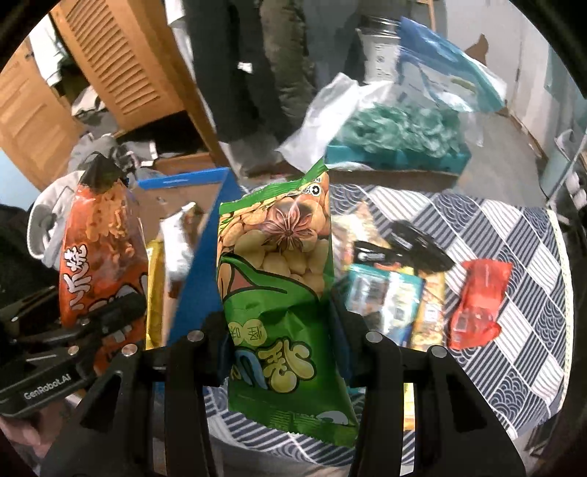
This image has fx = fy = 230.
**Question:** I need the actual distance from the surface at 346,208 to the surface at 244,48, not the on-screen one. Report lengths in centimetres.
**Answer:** 44.3cm

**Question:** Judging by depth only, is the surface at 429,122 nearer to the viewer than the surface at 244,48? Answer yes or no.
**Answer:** yes

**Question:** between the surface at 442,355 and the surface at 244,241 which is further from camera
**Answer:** the surface at 244,241

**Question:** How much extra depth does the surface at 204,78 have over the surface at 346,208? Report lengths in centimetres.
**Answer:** 10.2cm

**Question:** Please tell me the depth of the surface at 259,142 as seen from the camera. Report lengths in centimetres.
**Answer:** 74.8cm

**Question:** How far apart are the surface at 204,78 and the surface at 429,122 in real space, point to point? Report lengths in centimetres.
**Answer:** 51.2cm

